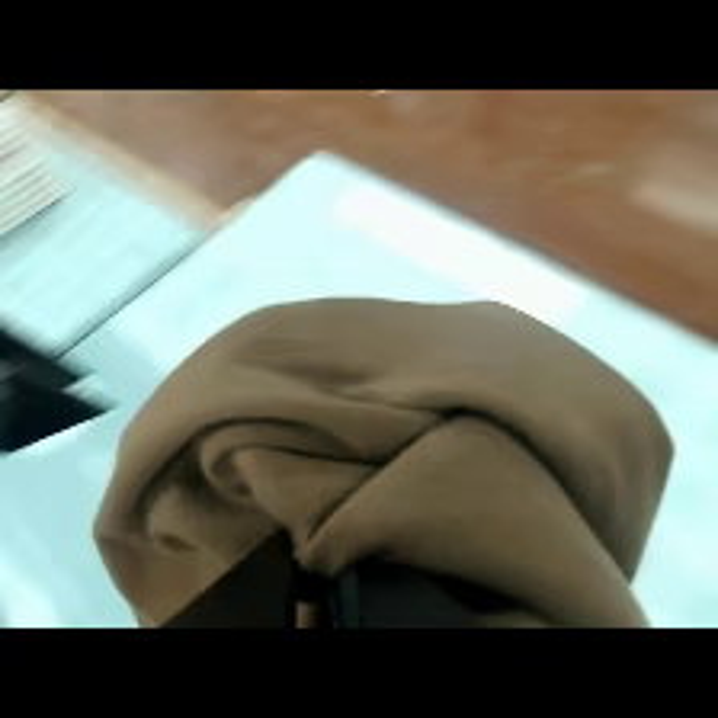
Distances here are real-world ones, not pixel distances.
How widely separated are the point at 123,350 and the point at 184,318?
0.082 metres

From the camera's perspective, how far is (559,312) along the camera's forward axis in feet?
2.496

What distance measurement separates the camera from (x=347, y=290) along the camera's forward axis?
2.775ft

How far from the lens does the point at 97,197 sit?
106.7 centimetres

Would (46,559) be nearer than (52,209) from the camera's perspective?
Yes

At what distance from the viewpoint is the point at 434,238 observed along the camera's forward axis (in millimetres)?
860

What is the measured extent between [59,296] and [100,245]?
9.4 cm

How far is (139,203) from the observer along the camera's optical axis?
103.3 cm

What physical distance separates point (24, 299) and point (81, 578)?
42.9cm

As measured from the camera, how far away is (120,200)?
41.32 inches

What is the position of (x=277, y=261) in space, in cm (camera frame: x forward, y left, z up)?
(90.1, 4.2, 16.9)

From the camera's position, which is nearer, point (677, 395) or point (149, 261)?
point (677, 395)

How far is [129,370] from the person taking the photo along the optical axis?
0.861 m

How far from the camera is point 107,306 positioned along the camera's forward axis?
0.932 meters

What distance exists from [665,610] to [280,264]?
557mm

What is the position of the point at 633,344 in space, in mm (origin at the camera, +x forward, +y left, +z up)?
(718, -313, 53)

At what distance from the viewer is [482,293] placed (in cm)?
79.8

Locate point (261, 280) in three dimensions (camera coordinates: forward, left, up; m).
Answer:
(0.890, 0.061, 0.144)

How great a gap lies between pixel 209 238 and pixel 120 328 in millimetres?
169

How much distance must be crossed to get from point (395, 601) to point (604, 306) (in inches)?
26.96
